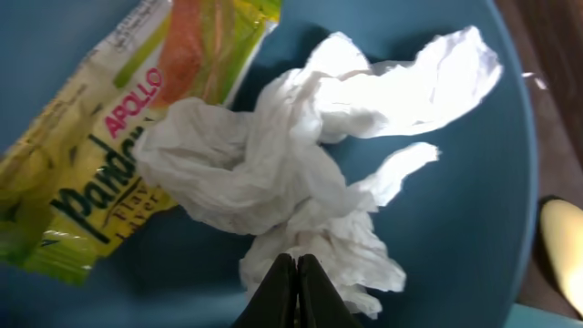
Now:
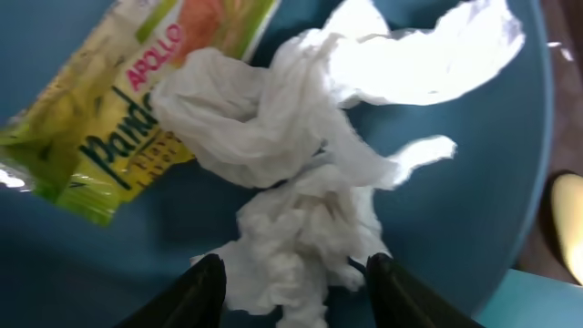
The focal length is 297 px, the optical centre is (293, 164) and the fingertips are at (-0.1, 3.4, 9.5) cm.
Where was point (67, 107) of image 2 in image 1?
[39, 163]
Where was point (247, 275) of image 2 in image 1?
out of view
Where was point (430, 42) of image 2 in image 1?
[410, 76]
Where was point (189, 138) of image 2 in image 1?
[175, 192]
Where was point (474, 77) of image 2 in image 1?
[456, 106]
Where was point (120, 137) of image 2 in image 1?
[98, 187]
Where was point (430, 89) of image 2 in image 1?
[416, 119]
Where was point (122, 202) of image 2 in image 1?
[99, 257]
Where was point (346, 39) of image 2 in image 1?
[328, 78]
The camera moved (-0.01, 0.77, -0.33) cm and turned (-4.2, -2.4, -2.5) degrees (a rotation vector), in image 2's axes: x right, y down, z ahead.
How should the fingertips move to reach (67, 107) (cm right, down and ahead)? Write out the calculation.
Match in image 1: (39, 163)
Lens distortion: small
Corrected for the turn = (39, 163) rotated by (4.2, 2.4, 2.5) degrees = (60, 131)
Disparity in y = 131 - 107 = 24 px
Pixels from centre = 131 - 164 = -33 px
Depth = (focal length × move down - pixels from centre × move ahead) / disparity = (297 × 0.77 - (-33) × (-0.33)) / 24 = (228.69 - 10.89) / 24 = 217.8 / 24 = 9.1 cm
Right of the camera = (x - centre x) × depth / focal length = (67 - 293) × 9.1 / 297 = -6.9 cm
Down from the camera = (y - centre y) × depth / focal length = (107 - 164) × 9.1 / 297 = -1.7 cm
Offset = (right, down, depth) - fingertips = (-6.9, -1.7, 9.1) - (-0.1, 3.4, 9.5) = (-6.8, -5.1, -0.4) cm
Would the fingertips close on that exact spot? no
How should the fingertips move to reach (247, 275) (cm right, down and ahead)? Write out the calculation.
Match in image 1: out of view, so can't triangulate
Depth ≈ 10.6 cm
Right of the camera = (x - centre x) × depth / focal length = (247 - 293) × 10.6 / 297 = -1.6 cm
Down from the camera = (y - centre y) × depth / focal length = (275 - 164) × 10.6 / 297 = 4.0 cm
Offset = (right, down, depth) - fingertips = (-1.6, 4.0, 10.6) - (-0.1, 3.4, 9.5) = (-1.5, 0.6, 1.1) cm
Would the fingertips close on that exact spot? maybe
